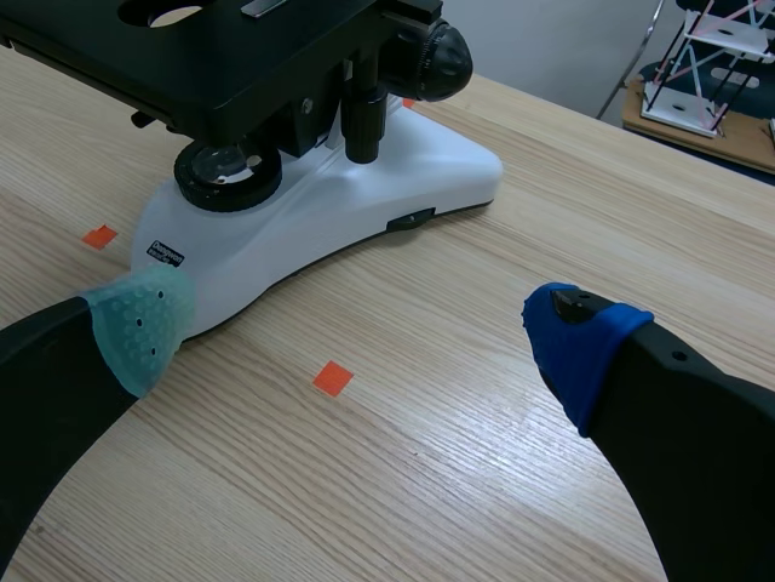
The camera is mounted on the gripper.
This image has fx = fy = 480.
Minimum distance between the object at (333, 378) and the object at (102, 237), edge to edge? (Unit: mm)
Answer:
About 195 mm
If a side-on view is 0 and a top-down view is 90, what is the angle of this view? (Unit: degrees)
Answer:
About 55 deg
